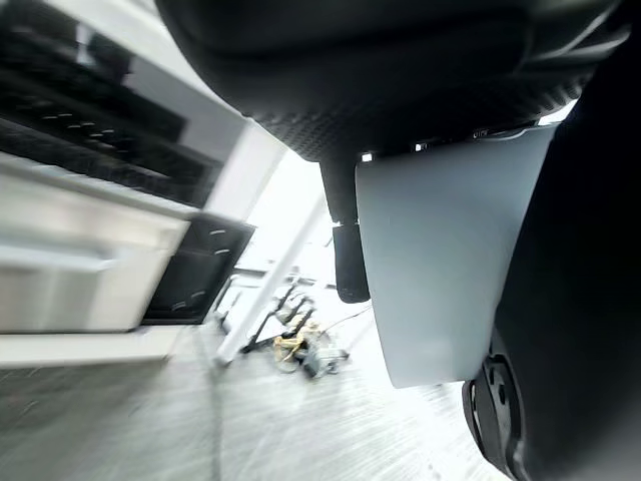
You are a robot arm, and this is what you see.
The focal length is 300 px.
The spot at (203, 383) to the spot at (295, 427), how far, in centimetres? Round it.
Approximately 39 centimetres

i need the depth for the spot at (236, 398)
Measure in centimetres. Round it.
Approximately 104 centimetres

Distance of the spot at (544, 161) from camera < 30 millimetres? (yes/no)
No

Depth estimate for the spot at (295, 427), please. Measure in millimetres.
Approximately 1143 millimetres

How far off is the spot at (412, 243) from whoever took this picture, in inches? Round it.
Approximately 3 inches

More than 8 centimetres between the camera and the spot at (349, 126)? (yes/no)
No

